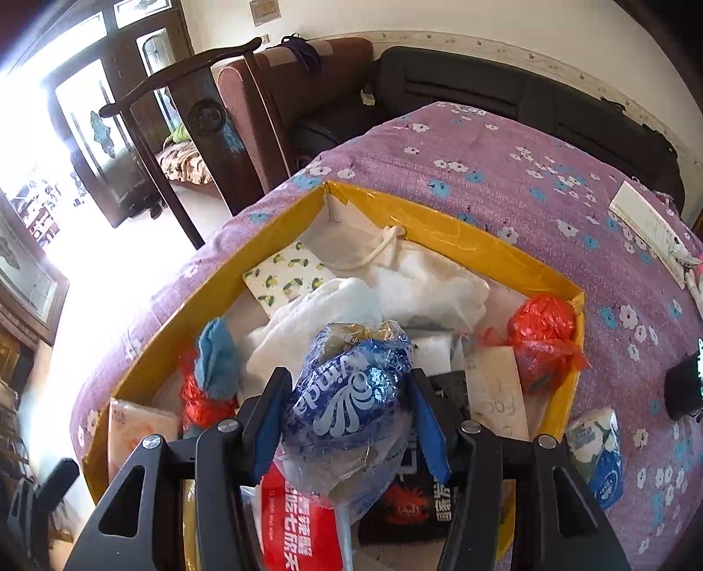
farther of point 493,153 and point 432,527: point 493,153
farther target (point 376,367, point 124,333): point 124,333
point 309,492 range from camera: 8.7cm
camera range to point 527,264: 15.7cm
